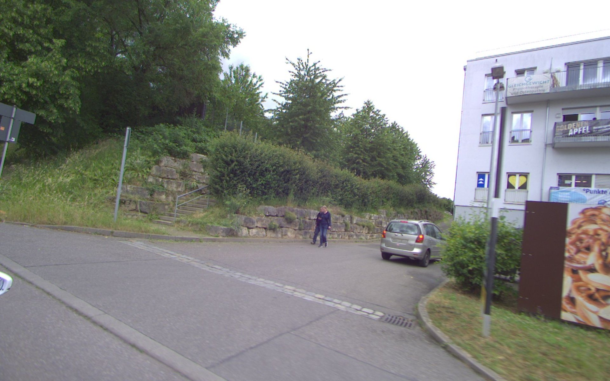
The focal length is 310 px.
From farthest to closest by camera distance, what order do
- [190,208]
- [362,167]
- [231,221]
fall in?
[362,167]
[190,208]
[231,221]

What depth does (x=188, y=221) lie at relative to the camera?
11210mm

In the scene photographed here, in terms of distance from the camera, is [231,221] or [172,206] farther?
[172,206]

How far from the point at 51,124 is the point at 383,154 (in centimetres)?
2941

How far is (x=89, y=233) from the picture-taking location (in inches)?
318

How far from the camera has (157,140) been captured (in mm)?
14202

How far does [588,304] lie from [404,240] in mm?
5846

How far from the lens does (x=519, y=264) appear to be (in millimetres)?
7173

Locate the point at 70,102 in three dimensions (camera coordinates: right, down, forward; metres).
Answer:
(-9.80, -3.86, 13.03)

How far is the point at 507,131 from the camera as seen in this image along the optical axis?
423 centimetres

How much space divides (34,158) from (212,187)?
10.4 meters

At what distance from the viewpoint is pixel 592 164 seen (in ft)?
69.1

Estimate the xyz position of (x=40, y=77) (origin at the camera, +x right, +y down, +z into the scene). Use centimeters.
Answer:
(-1028, -453, 1211)

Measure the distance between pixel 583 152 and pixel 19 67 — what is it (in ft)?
103

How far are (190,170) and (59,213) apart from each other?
260 inches

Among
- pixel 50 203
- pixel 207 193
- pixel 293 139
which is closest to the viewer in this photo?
pixel 50 203

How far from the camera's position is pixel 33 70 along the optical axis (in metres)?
12.0

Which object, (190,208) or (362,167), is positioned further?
(362,167)

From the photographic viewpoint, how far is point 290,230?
13819 mm

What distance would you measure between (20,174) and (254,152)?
9211 millimetres

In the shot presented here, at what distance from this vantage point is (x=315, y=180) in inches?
692

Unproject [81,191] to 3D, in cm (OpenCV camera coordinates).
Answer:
(-825, -26, 1148)

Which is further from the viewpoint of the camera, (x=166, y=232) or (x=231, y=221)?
(x=231, y=221)
